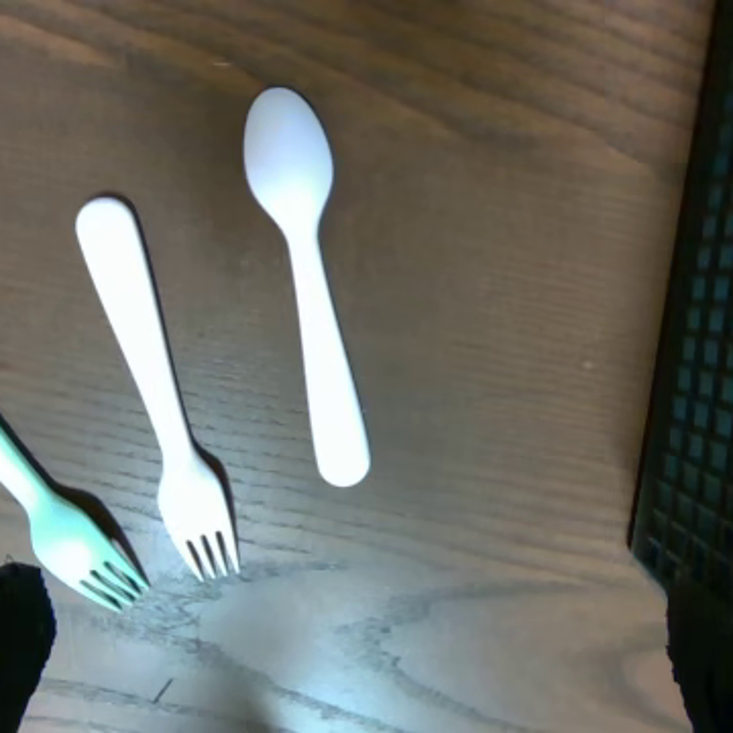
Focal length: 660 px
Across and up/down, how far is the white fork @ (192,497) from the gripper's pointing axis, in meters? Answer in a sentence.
In the gripper frame, pointing the fingers straight at the white fork @ (192,497) calls for a shift of 0.064 m left and 0.095 m down.
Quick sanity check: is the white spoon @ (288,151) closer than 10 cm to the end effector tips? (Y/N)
N.
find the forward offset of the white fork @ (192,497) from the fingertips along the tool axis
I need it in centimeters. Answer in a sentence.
The along-axis distance from the fingertips to the white fork @ (192,497) works out to 14.9 cm.
